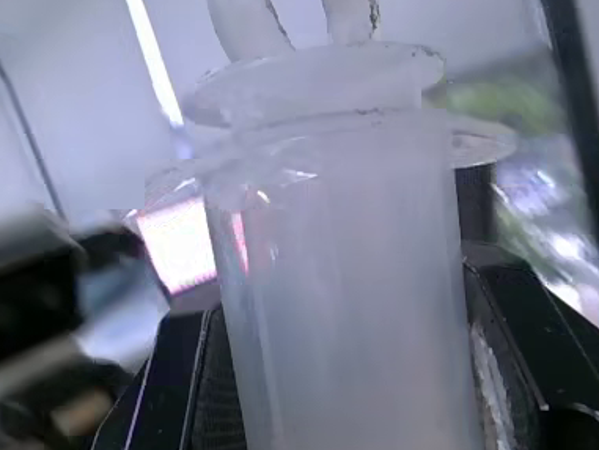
From where the picture was taken, pixel (13, 279) is about 0.176m away.
Depth-wise, pixel (57, 364) exceeds pixel (544, 318) by 0.127m.
The distance from the camera to pixel (577, 384) is 0.063m.
In camera coordinates, pixel (323, 73) has a depth of 0.077m.
Seen from the camera, pixel (552, 383) lies at a depth of 0.063m.
The 3D distance between pixel (544, 318) and pixel (552, 383) comes to 0.011m.
From where the picture was taken, pixel (260, 66) is about 0.077m away.
